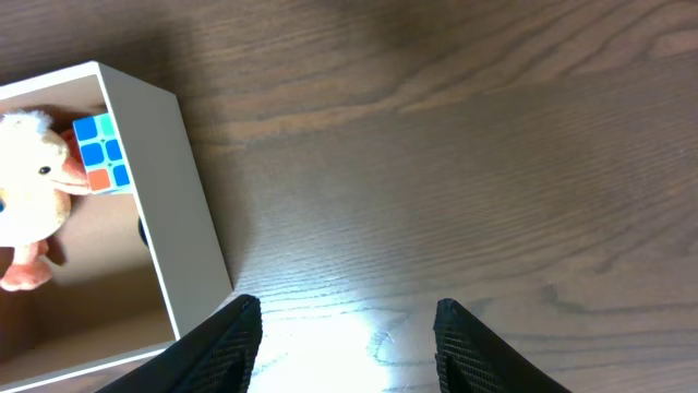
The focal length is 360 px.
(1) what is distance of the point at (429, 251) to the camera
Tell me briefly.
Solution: 12.6 inches, roughly.
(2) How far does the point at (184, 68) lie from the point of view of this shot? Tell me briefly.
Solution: It's 12.2 inches away.
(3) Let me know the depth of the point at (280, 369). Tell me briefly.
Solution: I'd estimate 12.9 inches.
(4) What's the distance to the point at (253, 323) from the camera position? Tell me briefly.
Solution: Depth: 3.6 inches.
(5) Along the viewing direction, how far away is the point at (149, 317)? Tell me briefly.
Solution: About 12.0 inches.
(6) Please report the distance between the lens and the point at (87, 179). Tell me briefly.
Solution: I'd estimate 10.5 inches.
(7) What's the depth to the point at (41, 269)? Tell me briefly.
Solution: That's 11.5 inches.
